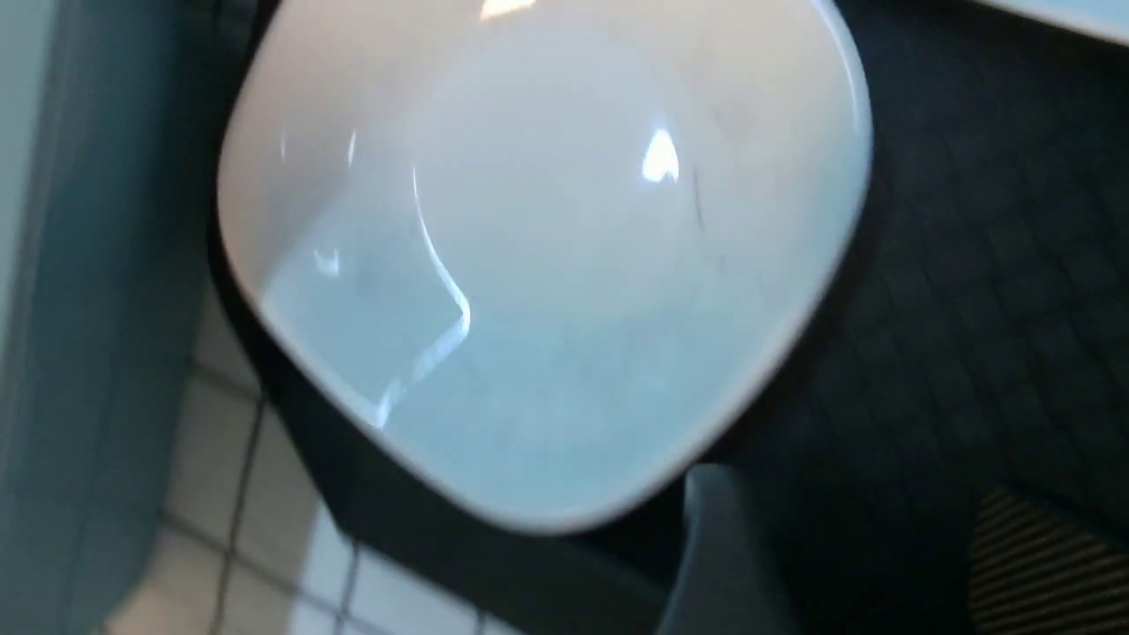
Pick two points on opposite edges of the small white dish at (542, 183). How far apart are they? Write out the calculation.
True span ≈ 12.2 cm
Edges: (231, 266), (836, 266)
Span in pixels = 836 - 231 = 605 px
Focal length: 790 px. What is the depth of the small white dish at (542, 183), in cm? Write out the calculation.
Distance from the camera = focal length * true span / span in pixels = 790 * 12.2 / 605 = 15.9 cm
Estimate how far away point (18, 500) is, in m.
0.16
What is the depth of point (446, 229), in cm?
18.0
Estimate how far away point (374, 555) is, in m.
0.21
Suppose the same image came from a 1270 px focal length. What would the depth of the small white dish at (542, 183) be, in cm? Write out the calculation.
Distance from the camera = focal length * true span / span in pixels = 1270 * 12.2 / 605 = 25.6 cm
